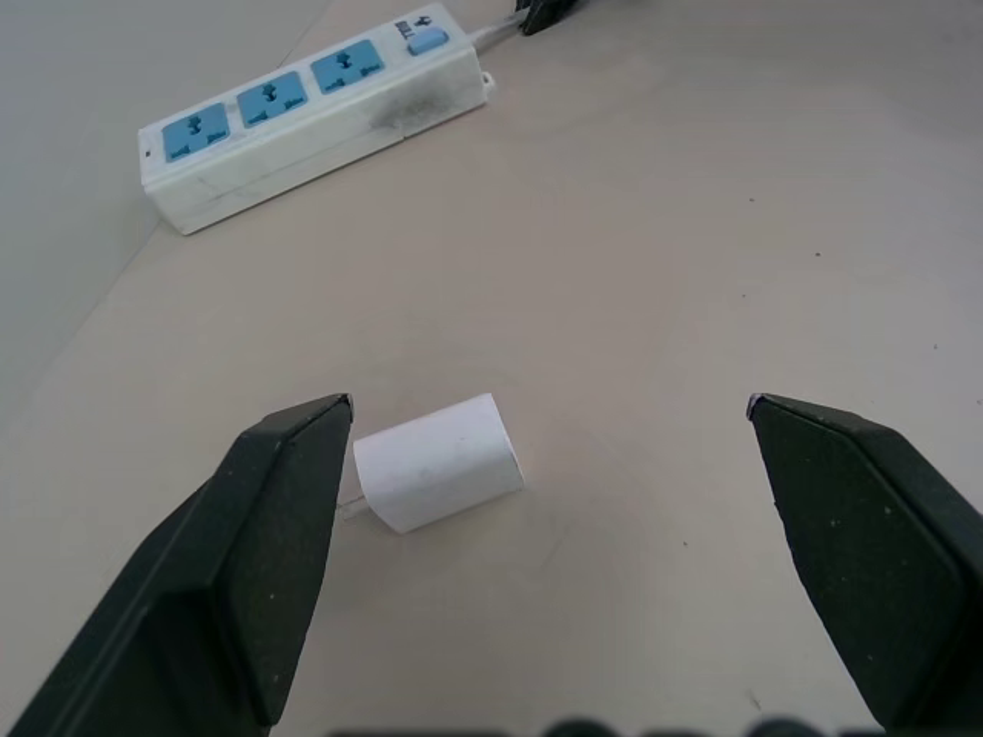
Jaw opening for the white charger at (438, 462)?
I'd estimate 4.6 cm.
